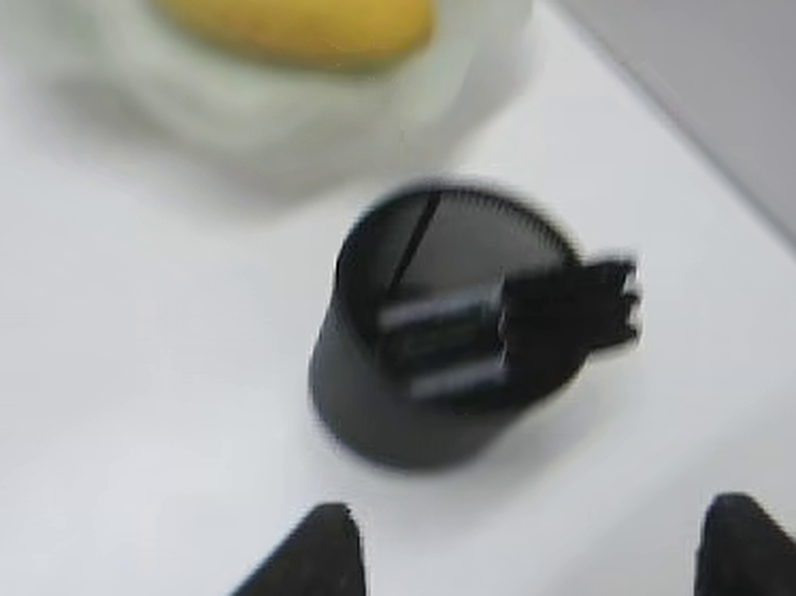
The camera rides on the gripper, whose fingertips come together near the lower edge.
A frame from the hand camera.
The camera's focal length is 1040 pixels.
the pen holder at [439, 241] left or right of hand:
left
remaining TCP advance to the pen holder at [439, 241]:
24 cm
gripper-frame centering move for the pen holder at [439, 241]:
3 cm to the left and 4 cm down
